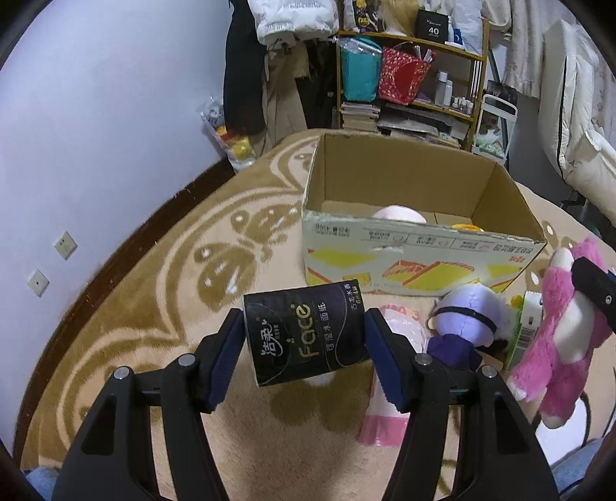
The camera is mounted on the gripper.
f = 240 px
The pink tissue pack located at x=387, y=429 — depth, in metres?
0.141 m, roughly.
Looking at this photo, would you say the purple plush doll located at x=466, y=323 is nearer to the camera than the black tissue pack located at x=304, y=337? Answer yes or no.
No.
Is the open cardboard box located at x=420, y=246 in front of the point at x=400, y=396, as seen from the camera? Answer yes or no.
No.
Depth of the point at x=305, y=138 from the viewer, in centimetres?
56.9 cm from the camera.
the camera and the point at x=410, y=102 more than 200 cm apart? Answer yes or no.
No.
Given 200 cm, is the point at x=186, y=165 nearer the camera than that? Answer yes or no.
Yes.
